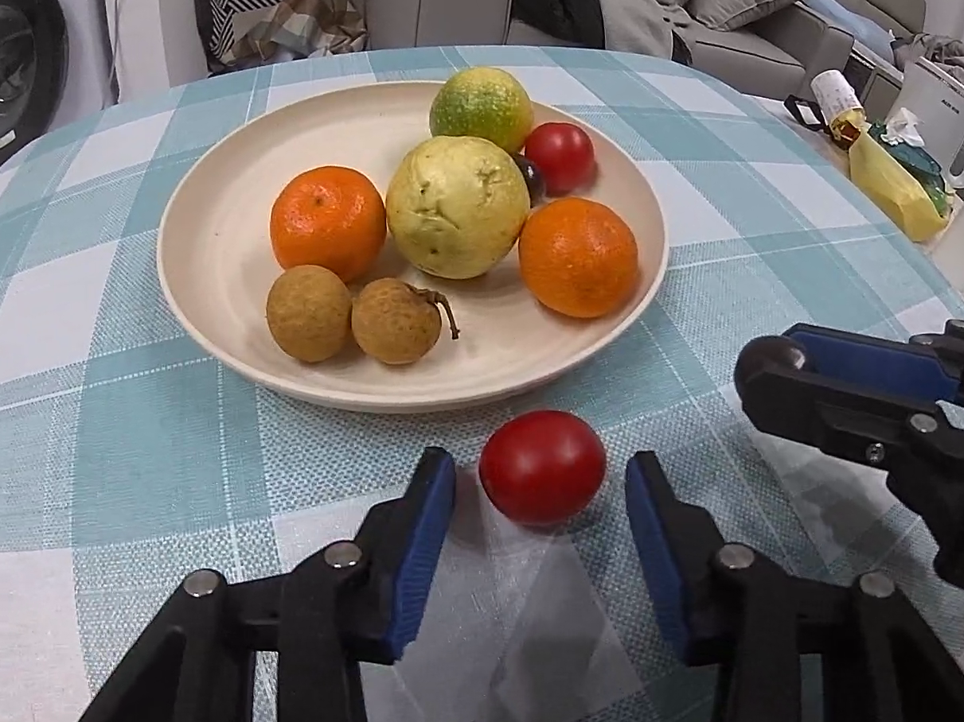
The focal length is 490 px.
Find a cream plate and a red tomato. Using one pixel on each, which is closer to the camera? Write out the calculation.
Cream plate: at (219, 219), depth ~ 16.9 cm
Red tomato: at (541, 467), depth ~ 11.0 cm
Depths: 11.0 < 16.9
Answer: red tomato
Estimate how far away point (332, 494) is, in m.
0.12
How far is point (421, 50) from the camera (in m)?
0.34
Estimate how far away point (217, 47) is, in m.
1.02
